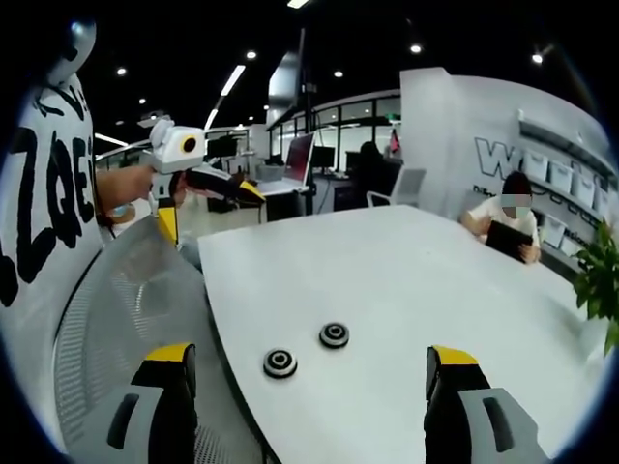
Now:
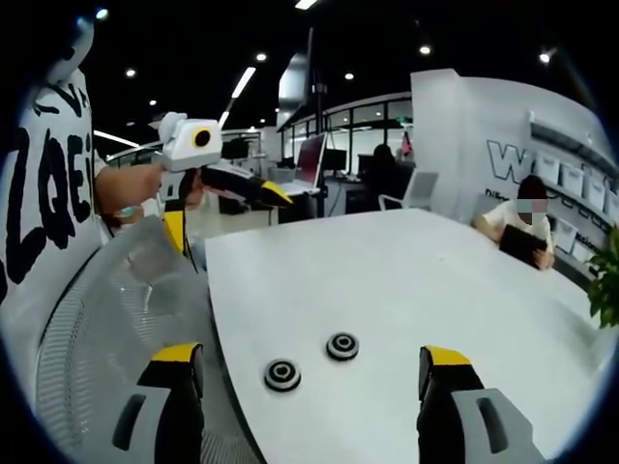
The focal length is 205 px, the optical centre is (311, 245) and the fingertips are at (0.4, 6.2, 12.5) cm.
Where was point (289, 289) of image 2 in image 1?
[282, 284]
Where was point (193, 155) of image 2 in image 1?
[181, 159]
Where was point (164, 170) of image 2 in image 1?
[155, 172]
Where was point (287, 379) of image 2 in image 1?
[284, 366]
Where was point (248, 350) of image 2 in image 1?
[245, 341]
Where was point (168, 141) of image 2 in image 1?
[158, 146]
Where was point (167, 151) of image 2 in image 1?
[158, 155]
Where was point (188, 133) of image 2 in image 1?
[177, 140]
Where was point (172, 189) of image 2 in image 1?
[163, 189]
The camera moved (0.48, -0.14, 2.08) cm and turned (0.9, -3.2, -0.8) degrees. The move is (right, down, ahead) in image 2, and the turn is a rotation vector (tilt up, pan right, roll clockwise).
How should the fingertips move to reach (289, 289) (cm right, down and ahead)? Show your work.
In image 1: (282, 284)
Lens distortion: small
Corrected for the turn = (282, 284) rotated by (-0.9, 3.2, 0.8) degrees = (293, 287)
Shift in x = 293 - 289 = 4 px, too small to triangulate
Estimated depth: about 38.6 cm
Right of the camera = (x - centre x) * depth / focal length = (289 - 311) * 38.6 / 205 = -4.1 cm
Down from the camera = (y - centre y) * depth / focal length = (289 - 245) * 38.6 / 205 = 8.3 cm
Offset = (right, down, depth) - fingertips = (-4.1, 8.3, 38.6) - (0.4, 6.2, 12.5) = (-4.5, 2.1, 26.1) cm
Between the fingers? no
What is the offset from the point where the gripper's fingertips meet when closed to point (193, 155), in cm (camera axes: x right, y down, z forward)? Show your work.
In image 1: (181, 159)
Lens distortion: too large to triangulate
Estimated depth: about 20.1 cm
Right of the camera: about -14.3 cm
Down from the camera: about -11.0 cm
Offset = (right, down, depth) - fingertips = (-14.3, -11.0, 20.1) - (0.4, 6.2, 12.5) = (-14.7, -17.2, 7.6) cm
Between the fingers? no
